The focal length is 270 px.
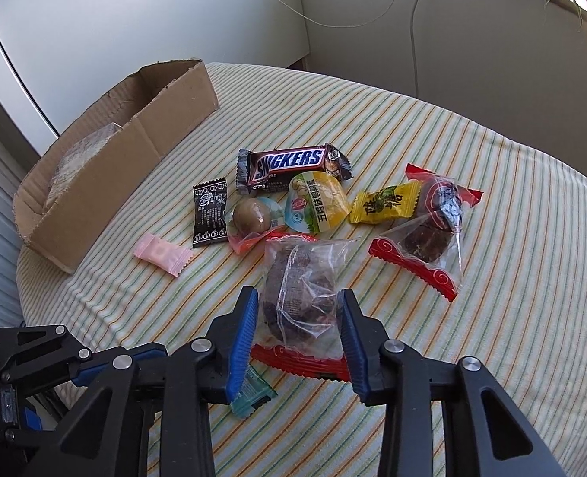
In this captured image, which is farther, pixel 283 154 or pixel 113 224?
pixel 113 224

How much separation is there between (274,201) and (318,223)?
39mm

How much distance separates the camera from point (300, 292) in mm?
108

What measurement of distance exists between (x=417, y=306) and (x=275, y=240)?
0.09 meters

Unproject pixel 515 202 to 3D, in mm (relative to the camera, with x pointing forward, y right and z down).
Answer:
(147, 168, -25)

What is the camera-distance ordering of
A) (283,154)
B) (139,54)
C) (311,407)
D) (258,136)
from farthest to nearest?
(139,54) → (258,136) → (283,154) → (311,407)

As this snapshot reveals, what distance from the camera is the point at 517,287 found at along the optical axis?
0.396 feet

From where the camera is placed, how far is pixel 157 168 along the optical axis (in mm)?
233

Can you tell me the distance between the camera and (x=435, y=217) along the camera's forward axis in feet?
0.40

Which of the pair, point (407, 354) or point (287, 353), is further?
point (287, 353)

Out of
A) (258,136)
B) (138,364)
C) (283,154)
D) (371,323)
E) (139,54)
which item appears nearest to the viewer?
(138,364)

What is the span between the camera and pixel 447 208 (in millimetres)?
121

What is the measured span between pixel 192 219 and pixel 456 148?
0.727 ft

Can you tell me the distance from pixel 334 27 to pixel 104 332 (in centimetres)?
71.3

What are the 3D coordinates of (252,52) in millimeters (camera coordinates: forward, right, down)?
(470, -91, -402)

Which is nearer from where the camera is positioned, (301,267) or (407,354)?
(407,354)

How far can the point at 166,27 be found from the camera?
0.30 metres

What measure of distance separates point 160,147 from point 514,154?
0.34 meters

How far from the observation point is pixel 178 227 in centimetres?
19.0

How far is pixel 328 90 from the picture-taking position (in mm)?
248

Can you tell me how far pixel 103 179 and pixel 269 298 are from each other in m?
0.19

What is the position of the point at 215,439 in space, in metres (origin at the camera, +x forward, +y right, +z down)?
(0.110, -0.042, 0.110)

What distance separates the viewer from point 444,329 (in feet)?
0.40
